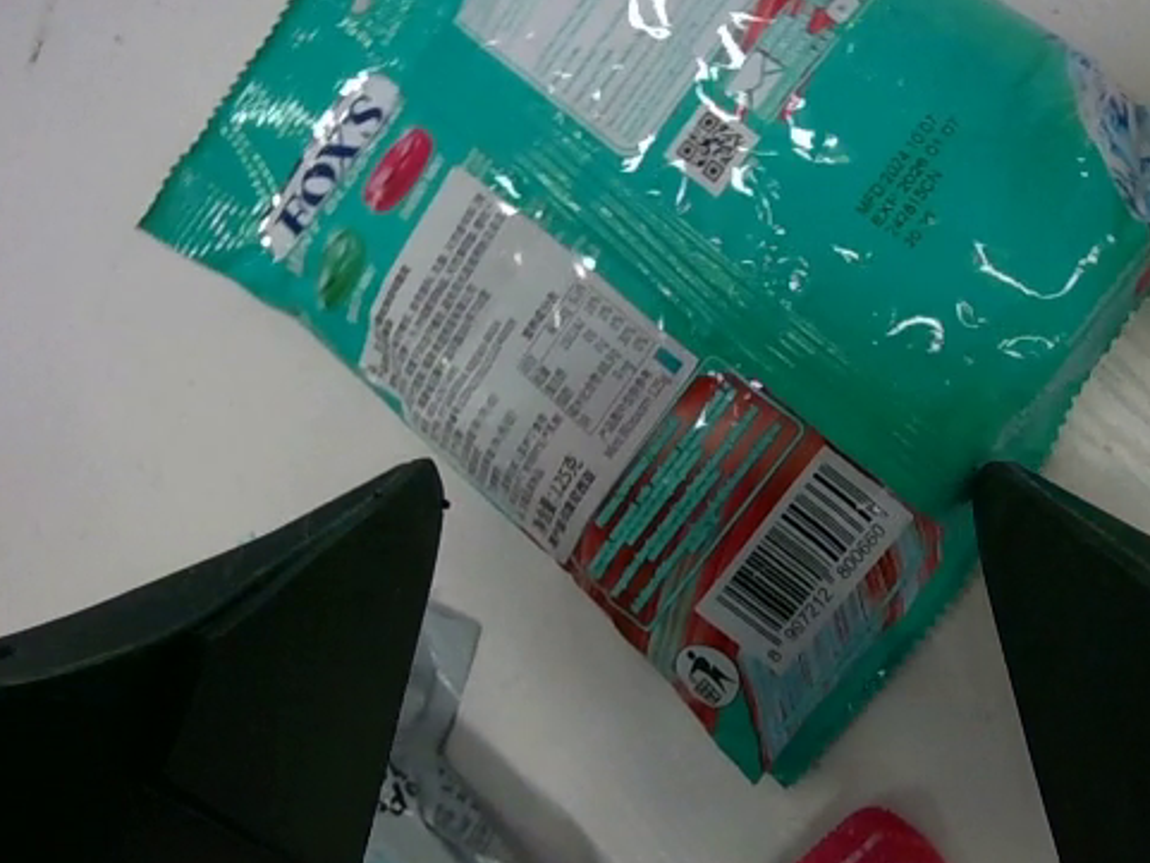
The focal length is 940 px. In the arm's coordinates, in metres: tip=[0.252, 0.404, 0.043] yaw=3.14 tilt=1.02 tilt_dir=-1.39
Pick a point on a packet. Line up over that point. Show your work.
Packet: at (713, 221)
Where the gripper would land: (714, 486)
Gap right in the picture ≈ 0.001 m
Gap up in the picture ≈ 0.043 m
Picture right, in the arm's axes = (cos(yaw), sin(yaw)) = (cos(3.14), sin(3.14)) = (-1.000, 0.002)
Picture up, in the arm's axes = (-sin(yaw), cos(yaw)) = (-0.002, -1.000)
Move = gap right · picture right + gap up · picture up = 0.001 · (-1.000, 0.002) + 0.043 · (-0.002, -1.000) = (-0.001, -0.043) m
Target = tip + move = (0.252, 0.404) + (-0.001, -0.043) = (0.251, 0.361) m
Length of the move = √((-0.001)² + (-0.043)²) = 0.043 m
Already lined up (within 0.02 m)? 0.043 ≥ 0.02, so no
